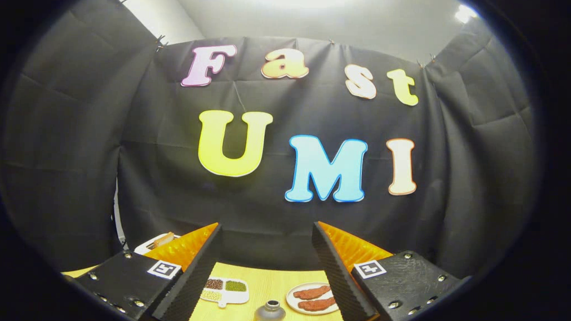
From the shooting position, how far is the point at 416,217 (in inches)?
29.33

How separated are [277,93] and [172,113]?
1.686 ft

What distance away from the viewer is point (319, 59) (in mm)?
844

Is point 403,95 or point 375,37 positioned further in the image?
point 375,37

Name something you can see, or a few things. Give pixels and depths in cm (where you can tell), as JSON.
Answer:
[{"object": "white plate", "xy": [313, 298]}, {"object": "wooden table", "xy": [264, 285], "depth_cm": 46.4}, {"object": "small clear bottle", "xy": [271, 314]}]

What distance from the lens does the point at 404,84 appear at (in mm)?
881

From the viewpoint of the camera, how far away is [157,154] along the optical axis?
2.239 ft

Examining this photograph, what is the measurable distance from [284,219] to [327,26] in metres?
2.366

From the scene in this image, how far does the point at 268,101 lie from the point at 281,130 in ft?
0.545

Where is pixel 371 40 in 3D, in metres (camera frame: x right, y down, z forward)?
(1.145, -1.709, 1.612)

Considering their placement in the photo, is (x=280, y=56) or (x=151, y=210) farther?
(x=280, y=56)

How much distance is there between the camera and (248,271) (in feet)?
1.789

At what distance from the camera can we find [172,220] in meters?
0.651

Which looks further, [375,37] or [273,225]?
[375,37]

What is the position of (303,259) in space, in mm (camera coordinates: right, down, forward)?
(88, 485, 669)

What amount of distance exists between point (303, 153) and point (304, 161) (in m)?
0.039

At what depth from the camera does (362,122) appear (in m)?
0.794

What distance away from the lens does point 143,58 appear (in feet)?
2.260
